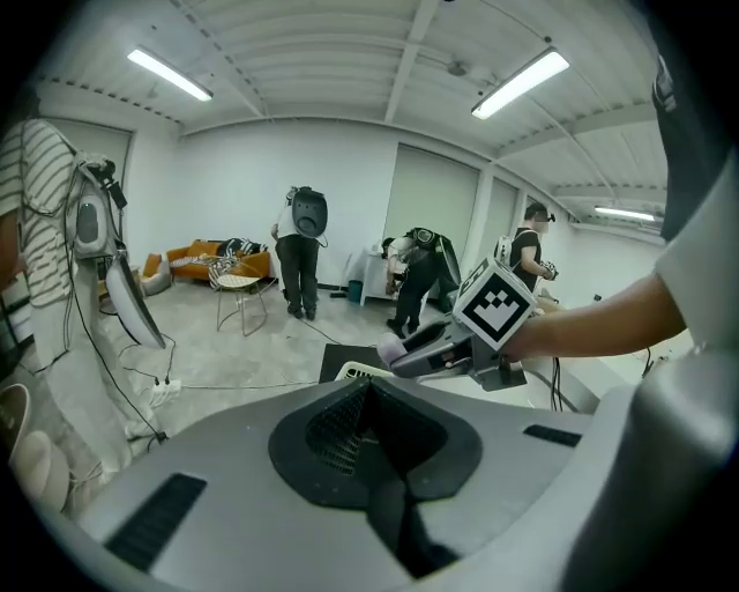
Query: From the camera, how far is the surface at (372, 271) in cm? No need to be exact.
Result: 238 centimetres
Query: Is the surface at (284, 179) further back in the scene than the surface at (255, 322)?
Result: Yes
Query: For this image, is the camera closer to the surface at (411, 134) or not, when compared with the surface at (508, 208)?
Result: Yes
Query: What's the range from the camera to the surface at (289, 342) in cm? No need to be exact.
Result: 153 centimetres
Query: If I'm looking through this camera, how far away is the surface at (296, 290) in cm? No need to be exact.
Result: 183 centimetres
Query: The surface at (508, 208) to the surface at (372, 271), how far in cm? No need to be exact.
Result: 321 centimetres
